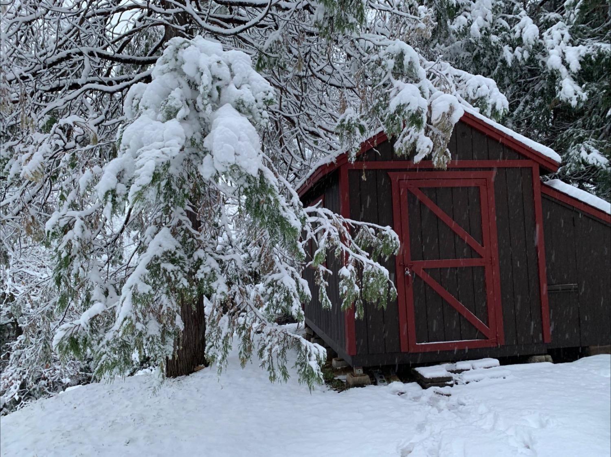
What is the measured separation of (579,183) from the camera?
1108 cm

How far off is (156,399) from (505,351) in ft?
14.7

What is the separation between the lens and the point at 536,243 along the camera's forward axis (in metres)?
5.74

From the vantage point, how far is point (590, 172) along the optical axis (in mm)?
10703

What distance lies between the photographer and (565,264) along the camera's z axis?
19.6ft

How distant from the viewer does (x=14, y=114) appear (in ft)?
15.1

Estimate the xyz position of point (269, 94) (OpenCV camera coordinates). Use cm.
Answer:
(-23, -84, 275)

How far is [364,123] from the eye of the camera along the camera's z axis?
16.3 ft

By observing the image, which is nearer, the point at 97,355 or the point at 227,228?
the point at 97,355

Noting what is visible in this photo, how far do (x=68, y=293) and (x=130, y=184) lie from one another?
119cm

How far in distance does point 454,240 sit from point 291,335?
120 inches

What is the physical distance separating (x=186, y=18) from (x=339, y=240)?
3690mm

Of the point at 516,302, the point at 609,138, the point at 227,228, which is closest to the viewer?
the point at 227,228

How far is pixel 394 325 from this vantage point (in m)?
5.42

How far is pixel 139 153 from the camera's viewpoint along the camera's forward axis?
2.51 meters

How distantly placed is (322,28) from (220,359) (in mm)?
2925

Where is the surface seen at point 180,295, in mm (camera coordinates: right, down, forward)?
(-851, 459, 2977)

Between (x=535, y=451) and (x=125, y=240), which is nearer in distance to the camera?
(x=535, y=451)

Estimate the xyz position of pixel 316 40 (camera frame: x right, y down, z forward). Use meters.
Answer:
(0.13, -2.21, 5.13)

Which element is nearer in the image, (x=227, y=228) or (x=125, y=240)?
(x=227, y=228)

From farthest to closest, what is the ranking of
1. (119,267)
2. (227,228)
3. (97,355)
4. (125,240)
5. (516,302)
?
(125,240)
(516,302)
(119,267)
(227,228)
(97,355)

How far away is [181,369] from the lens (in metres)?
6.20

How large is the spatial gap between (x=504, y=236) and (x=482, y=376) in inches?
71.6
